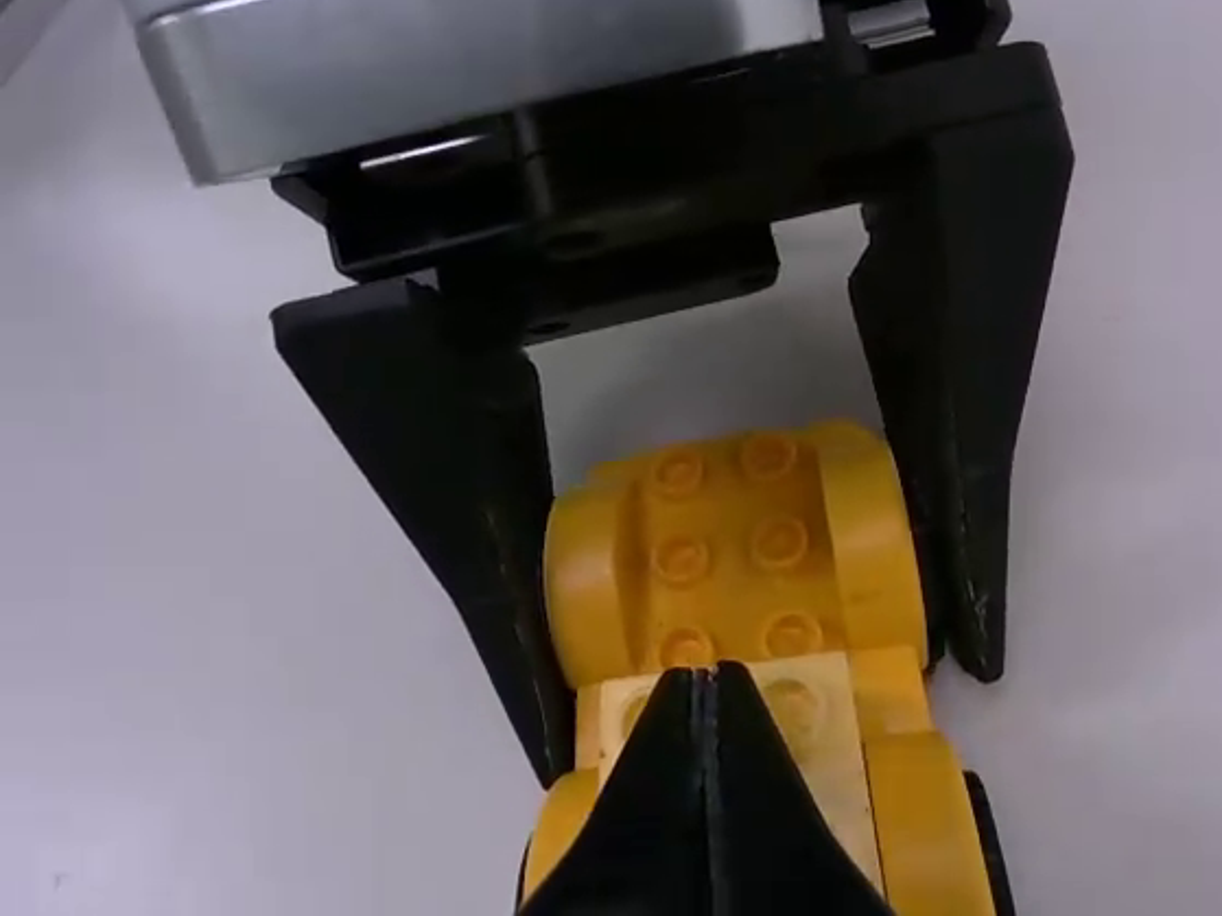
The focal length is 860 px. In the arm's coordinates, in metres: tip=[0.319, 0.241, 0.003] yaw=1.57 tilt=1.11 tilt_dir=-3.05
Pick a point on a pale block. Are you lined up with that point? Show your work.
Pale block: pixel (820, 707)
Spot straight below the gripper: (766, 803)
Gap right in the picture ≈ 0.011 m
Gap up in the picture ≈ 0.004 m
Picture right, in the arm's axes = (cos(yaw), sin(yaw)) = (cos(1.57), sin(1.57)) = (0.001, 1.000)
Picture up, in the arm's axes = (-sin(yaw), cos(yaw)) = (-1.000, 0.001)
Move = gap right · picture right + gap up · picture up = 0.011 · (0.001, 1.000) + 0.004 · (-1.000, 0.001) = (-0.004, 0.011) m
Goal = tip + move = (0.319, 0.241) + (-0.004, 0.011) = (0.315, 0.252) m
Length of the move = √((-0.004)² + 0.011²) = 0.012 m
Lined up (within 0.02 m)? 0.012 < 0.02, so yes
